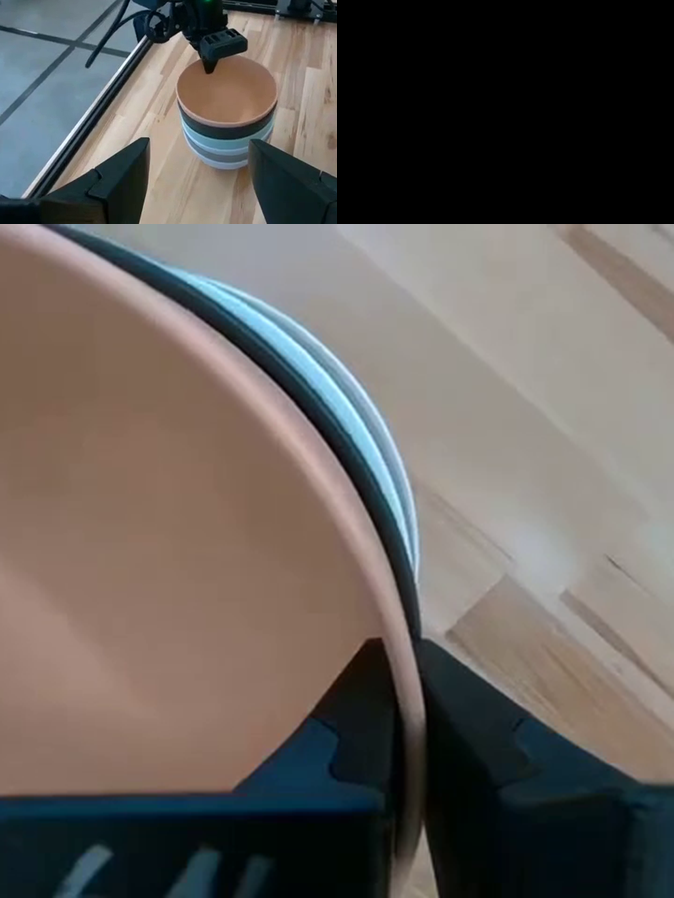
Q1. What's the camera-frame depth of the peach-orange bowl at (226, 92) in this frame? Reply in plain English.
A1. Looks like 15.5 inches.

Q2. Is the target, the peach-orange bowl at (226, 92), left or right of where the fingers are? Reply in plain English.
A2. Looks like right.

